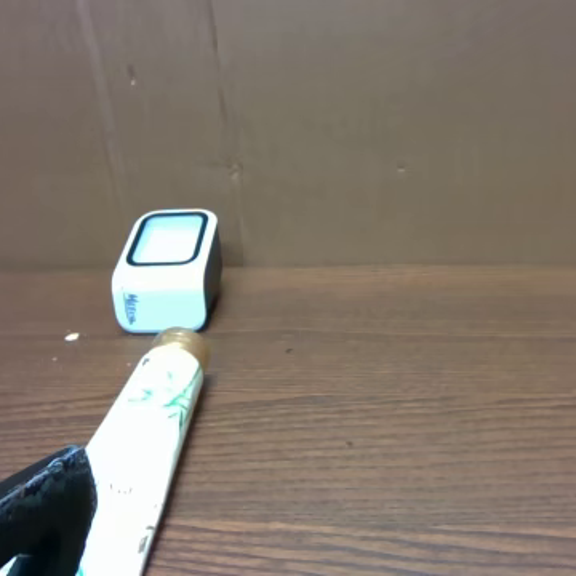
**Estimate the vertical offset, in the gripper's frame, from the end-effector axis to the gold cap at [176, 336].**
down by 5.7 in

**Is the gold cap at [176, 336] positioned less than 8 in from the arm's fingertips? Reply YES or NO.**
NO

